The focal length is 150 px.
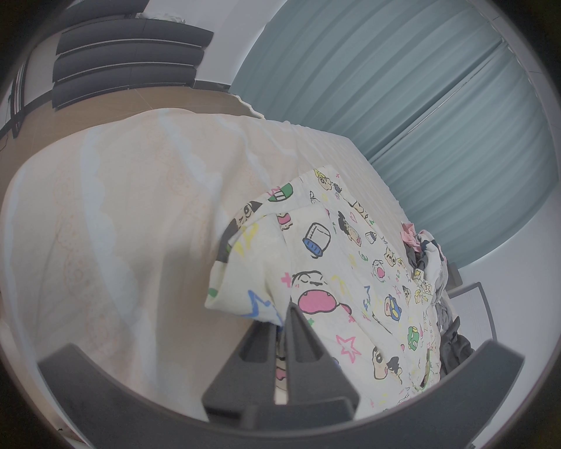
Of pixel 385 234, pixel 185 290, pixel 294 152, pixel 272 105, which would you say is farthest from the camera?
pixel 272 105

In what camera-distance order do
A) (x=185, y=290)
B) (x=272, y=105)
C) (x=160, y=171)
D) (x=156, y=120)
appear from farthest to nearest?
(x=272, y=105), (x=156, y=120), (x=160, y=171), (x=185, y=290)

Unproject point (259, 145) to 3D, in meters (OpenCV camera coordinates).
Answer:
(-0.028, -0.107, 0.189)

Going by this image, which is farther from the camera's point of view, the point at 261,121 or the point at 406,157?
the point at 406,157

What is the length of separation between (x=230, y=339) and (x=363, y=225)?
0.272 m

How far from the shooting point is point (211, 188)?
106 millimetres

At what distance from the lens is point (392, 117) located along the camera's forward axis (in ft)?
2.898

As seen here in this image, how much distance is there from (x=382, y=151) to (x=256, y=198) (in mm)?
1411

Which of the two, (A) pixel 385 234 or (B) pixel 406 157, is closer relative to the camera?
(A) pixel 385 234

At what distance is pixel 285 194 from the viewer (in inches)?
5.71

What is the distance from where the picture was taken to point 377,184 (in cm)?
69.0

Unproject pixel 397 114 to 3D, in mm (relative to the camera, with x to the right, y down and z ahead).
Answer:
(941, -885, 847)

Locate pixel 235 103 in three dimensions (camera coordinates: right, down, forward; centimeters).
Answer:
(-47.0, -129.1, 131.1)

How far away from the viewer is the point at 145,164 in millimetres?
83

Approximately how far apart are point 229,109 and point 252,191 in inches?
60.14

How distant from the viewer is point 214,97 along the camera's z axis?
1152 millimetres

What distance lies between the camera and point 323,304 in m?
0.100

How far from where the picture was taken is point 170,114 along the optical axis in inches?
5.00

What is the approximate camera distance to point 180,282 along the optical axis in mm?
65

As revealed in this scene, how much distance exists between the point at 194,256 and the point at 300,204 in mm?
111

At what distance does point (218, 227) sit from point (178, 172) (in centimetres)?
5.4

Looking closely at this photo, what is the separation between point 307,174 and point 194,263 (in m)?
0.195

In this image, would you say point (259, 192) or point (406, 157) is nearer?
point (259, 192)
